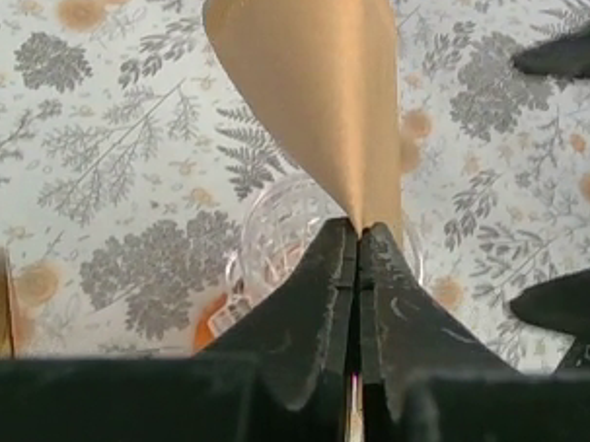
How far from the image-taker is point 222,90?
68.8 centimetres

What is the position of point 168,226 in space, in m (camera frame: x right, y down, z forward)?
(-0.100, 0.003, 0.624)

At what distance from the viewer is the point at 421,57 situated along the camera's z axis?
30.31 inches

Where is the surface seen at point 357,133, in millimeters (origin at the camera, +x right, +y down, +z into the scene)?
(13, -18, 151)

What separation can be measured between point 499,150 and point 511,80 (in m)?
0.095

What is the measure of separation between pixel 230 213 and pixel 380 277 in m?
0.538

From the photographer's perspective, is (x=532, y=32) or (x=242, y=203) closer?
(x=242, y=203)

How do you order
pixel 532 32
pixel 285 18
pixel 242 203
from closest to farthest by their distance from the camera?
pixel 285 18, pixel 242 203, pixel 532 32

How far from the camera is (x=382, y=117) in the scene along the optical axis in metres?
0.163

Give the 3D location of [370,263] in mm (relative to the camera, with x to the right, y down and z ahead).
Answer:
(12, 6, 117)

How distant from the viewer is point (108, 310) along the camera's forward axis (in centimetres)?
58.5

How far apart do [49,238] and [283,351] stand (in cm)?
54.1

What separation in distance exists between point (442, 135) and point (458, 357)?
67.4 cm

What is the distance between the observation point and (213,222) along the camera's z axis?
635mm

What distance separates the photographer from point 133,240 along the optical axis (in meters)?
0.612

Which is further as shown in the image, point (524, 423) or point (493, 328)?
point (493, 328)

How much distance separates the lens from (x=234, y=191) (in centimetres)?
65.2

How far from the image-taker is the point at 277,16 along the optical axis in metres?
0.154

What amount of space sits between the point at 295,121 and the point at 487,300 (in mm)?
558

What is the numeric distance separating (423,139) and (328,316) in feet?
2.129

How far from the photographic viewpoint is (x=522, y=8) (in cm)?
84.2

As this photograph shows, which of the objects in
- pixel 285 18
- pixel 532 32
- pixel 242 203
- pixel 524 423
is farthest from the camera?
pixel 532 32

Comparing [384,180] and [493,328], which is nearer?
[384,180]
